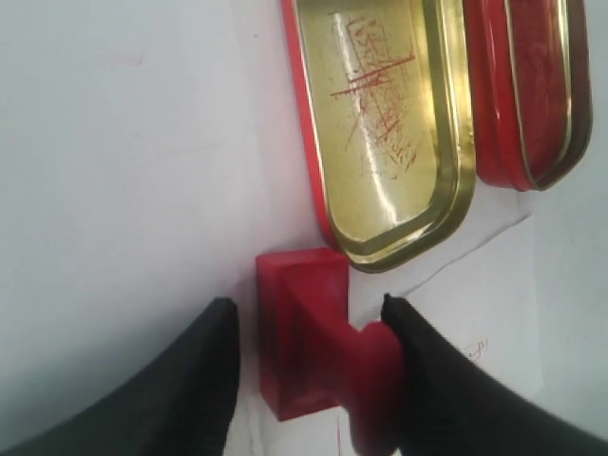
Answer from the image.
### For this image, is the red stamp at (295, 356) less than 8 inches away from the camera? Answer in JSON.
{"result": true}

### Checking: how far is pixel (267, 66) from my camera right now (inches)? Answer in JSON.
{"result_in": 5.4}

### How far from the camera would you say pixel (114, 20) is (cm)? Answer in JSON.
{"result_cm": 10.8}

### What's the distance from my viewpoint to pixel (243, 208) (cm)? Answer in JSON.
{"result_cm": 13.2}

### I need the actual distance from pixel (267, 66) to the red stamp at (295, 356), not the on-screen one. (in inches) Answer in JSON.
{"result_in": 3.2}

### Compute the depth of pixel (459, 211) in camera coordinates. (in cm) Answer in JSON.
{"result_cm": 19.0}

